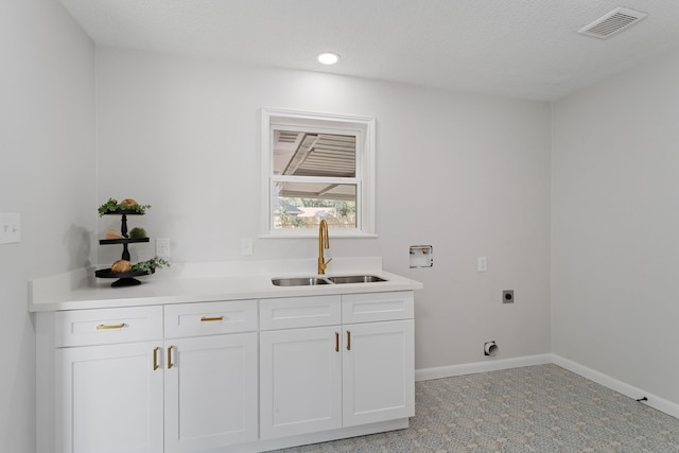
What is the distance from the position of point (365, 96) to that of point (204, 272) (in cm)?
180

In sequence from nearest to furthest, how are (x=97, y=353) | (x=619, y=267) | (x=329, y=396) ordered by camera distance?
(x=97, y=353) < (x=329, y=396) < (x=619, y=267)

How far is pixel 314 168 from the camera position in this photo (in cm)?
286

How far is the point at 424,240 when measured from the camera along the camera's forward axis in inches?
118

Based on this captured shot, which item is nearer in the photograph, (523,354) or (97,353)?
(97,353)

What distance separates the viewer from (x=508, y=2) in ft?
6.21

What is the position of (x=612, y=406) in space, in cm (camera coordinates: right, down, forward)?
(191, 126, 253)

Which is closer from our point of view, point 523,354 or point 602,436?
point 602,436

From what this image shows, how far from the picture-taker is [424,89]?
3.01m

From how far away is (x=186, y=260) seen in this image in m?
2.47

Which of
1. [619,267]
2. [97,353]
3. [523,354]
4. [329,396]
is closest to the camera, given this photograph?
[97,353]

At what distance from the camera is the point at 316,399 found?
2.09 metres

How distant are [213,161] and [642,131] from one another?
307 cm

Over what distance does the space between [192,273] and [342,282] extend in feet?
3.43

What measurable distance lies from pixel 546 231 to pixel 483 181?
81 cm

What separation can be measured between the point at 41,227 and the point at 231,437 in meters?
1.44

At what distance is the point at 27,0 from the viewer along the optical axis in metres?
1.63

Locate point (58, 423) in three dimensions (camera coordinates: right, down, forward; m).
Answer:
(-1.34, 0.94, 1.73)

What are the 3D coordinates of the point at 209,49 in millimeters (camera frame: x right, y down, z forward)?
(-863, -1177, 2398)

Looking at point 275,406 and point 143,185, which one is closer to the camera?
point 275,406

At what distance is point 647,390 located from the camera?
2.56 meters

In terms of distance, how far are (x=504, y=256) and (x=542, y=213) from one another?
56cm

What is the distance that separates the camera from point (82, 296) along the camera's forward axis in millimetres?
1834
